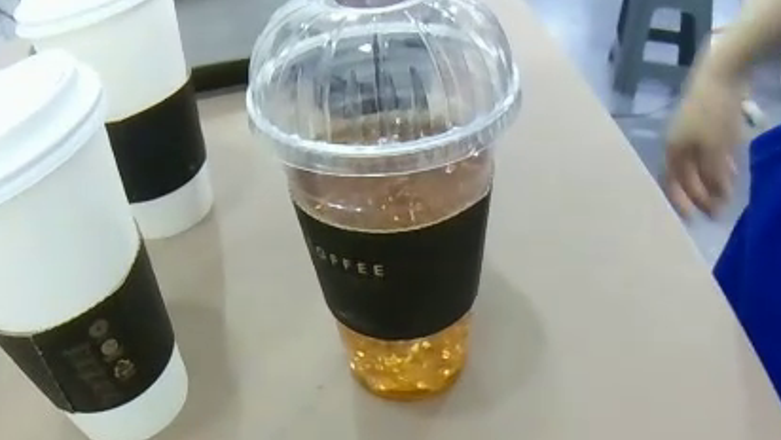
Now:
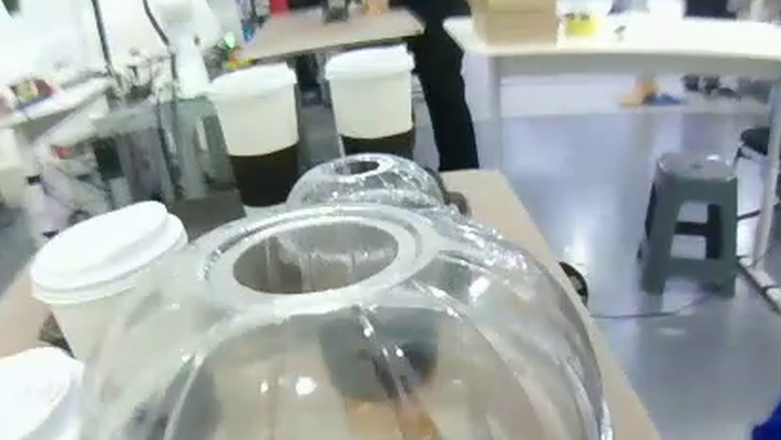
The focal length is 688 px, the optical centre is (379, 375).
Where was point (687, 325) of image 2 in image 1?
[659, 127]
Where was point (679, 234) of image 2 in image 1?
[651, 40]
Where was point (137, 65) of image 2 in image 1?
out of view
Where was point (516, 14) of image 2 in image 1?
out of view
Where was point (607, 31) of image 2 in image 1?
out of view
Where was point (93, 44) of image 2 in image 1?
out of view
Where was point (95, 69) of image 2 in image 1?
out of view
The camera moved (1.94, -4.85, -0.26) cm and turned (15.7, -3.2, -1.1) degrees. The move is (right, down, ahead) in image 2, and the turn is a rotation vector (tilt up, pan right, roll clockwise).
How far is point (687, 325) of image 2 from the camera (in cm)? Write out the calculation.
Same point in image 1: (659, 127)
Lens distortion: too large to triangulate
Depth by eye ≈ 201.5 cm
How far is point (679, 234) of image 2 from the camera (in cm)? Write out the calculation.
Same point in image 1: (651, 40)
Lens distortion: too large to triangulate
Depth by eye ≈ 229.3 cm
